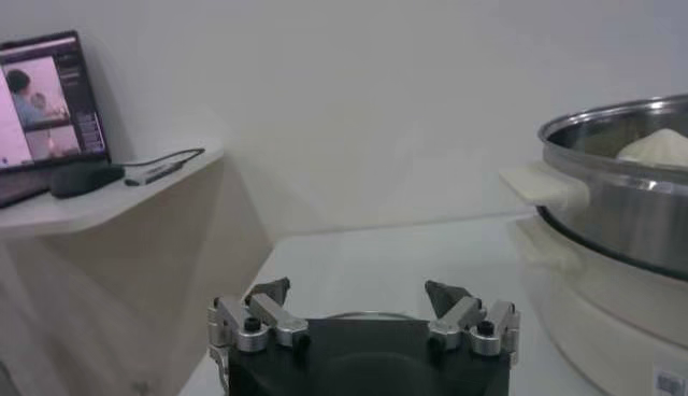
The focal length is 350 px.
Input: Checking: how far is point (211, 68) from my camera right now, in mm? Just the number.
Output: 681
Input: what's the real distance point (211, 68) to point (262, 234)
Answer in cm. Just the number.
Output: 35.0
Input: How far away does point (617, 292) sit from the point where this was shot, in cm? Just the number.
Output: 27.3
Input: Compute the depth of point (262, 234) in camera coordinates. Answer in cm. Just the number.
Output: 77.1
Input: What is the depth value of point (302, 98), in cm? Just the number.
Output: 67.0
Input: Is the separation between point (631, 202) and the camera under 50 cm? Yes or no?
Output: yes
